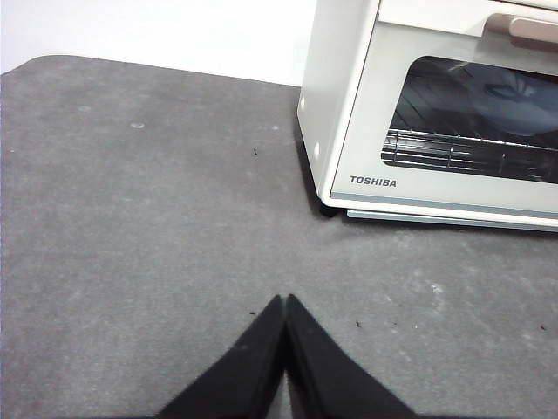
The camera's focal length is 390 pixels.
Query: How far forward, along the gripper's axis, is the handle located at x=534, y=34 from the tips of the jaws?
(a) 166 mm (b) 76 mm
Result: a
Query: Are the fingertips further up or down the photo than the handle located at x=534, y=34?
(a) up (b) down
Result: b
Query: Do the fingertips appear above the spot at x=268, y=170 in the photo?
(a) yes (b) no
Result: b
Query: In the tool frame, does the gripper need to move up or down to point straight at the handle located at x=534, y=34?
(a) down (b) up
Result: b
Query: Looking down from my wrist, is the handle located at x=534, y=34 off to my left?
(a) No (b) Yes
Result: a
